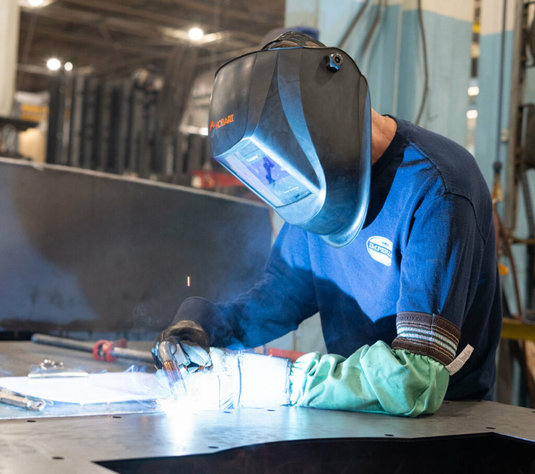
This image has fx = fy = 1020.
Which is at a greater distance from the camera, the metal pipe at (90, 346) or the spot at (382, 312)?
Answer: metal pipe at (90, 346)
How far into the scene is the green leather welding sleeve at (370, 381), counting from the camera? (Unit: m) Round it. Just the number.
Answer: 1.4
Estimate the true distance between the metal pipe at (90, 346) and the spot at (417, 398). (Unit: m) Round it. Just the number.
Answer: 0.8
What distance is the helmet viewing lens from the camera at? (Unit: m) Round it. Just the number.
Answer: 1.5
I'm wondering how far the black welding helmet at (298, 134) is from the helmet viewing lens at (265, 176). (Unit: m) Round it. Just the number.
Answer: 0.1
